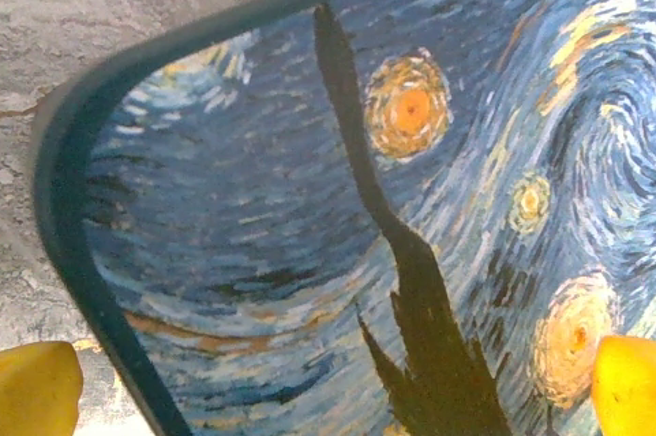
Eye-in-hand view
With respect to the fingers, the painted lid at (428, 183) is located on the right.
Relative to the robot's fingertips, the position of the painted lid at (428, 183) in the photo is higher.
